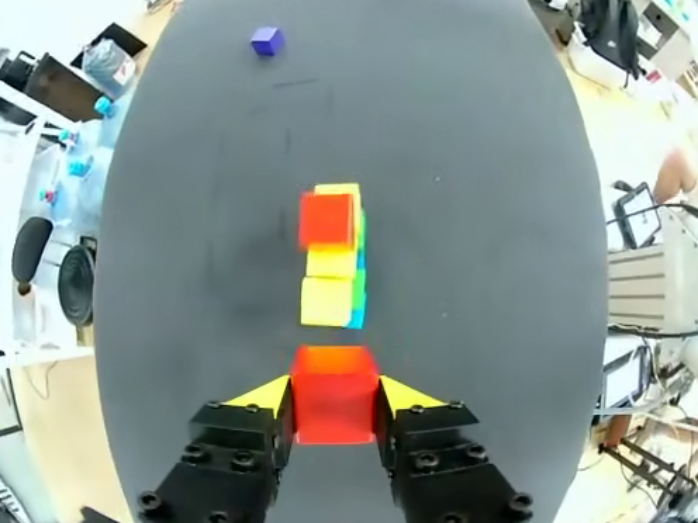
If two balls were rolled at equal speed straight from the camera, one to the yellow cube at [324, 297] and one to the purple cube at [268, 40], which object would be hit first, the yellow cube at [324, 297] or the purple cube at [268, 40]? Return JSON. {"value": "the yellow cube"}
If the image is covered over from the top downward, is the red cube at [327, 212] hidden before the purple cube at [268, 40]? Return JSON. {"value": "no"}
